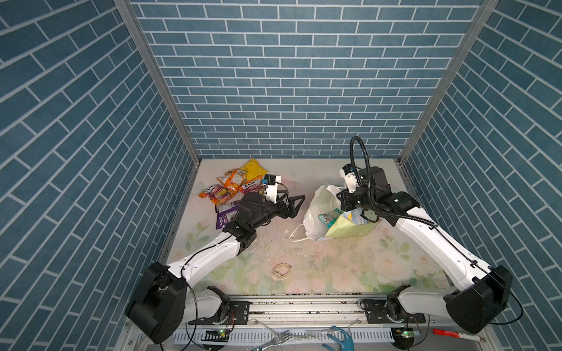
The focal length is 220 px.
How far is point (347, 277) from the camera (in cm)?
83.5
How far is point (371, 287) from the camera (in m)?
0.810
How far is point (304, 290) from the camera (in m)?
0.806
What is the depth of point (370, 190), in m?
0.578
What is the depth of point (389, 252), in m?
0.897
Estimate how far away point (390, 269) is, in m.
0.856
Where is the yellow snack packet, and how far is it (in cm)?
(253, 170), 115.7 cm
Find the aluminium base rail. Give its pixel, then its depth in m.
(279, 310), 0.769 m
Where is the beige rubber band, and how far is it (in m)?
(277, 275), 0.820 m
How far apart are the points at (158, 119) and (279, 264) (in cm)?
80.7
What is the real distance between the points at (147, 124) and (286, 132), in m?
0.617
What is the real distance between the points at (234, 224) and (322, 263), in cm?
42.6
